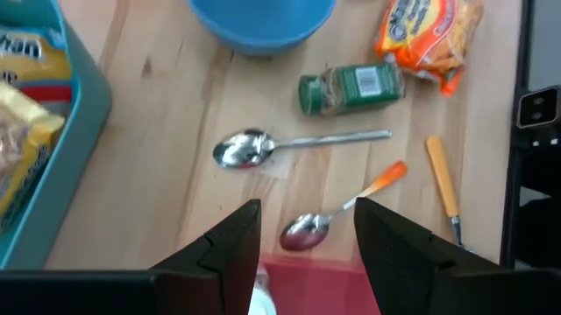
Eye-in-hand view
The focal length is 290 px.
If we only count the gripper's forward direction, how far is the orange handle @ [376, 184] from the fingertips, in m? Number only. 0.193
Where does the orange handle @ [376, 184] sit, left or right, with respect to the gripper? right
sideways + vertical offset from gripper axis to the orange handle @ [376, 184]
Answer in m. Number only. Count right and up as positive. [0.094, -0.078]
